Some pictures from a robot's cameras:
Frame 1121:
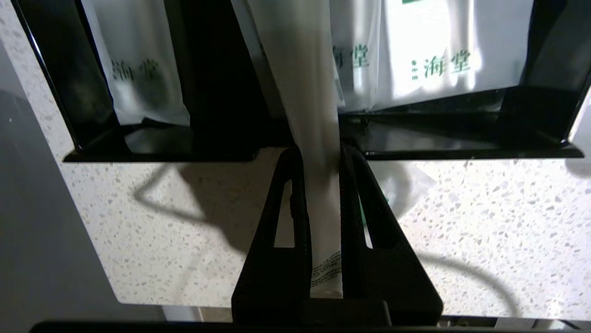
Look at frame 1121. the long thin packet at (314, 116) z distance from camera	12 cm
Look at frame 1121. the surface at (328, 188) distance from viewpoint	13 cm
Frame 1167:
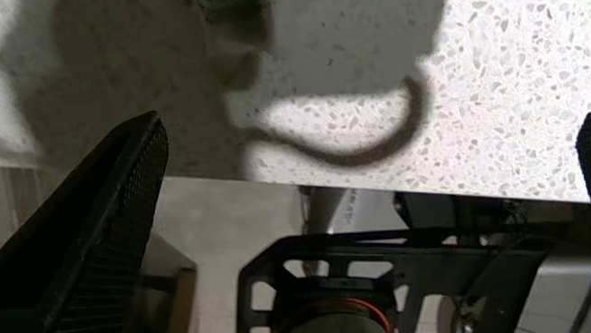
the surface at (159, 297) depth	143 cm
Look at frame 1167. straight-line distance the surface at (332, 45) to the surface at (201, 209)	117 cm
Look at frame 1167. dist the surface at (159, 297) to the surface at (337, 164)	127 cm
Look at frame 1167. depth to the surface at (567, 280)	46 cm
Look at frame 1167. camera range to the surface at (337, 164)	25 cm
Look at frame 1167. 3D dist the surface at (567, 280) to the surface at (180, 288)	107 cm
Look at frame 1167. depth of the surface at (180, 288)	140 cm
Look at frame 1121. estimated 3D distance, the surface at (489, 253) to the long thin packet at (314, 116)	17 cm
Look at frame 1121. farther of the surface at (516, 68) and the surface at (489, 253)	The surface at (489, 253)
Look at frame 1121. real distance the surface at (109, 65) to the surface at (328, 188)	12 cm
